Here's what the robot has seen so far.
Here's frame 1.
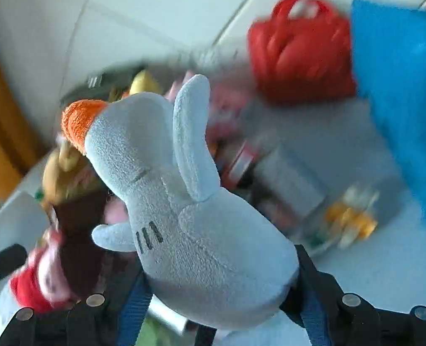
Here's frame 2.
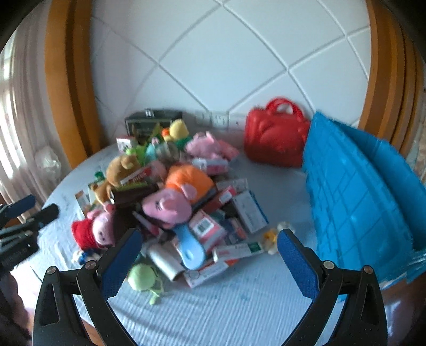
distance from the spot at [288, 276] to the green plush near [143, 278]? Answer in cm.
34.7 centimetres.

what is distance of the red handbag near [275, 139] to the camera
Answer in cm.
60.0 centimetres.

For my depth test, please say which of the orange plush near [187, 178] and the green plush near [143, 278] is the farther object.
The orange plush.

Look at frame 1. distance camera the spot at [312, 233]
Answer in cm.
35.2 centimetres.

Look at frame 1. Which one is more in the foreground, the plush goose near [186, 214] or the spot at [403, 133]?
The plush goose near [186, 214].

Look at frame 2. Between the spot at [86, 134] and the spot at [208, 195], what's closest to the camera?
The spot at [208, 195].

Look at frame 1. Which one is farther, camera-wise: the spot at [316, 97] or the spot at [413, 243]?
The spot at [316, 97].

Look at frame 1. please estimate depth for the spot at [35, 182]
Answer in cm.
68.4 centimetres.

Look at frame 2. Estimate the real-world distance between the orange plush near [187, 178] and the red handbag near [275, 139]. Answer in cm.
39.7 centimetres.

